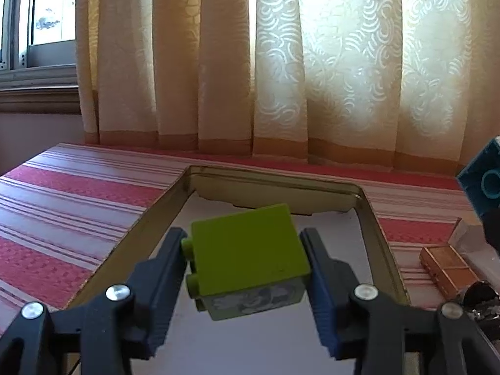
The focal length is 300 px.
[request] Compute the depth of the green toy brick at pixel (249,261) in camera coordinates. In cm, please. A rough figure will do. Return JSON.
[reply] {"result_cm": 10}
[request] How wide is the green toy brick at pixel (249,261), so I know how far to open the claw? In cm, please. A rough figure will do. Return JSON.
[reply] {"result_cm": 4}
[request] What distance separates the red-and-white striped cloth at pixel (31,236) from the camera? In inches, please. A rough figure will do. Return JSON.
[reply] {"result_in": 10}
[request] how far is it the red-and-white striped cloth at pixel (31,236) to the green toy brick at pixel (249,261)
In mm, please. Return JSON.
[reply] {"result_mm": 280}
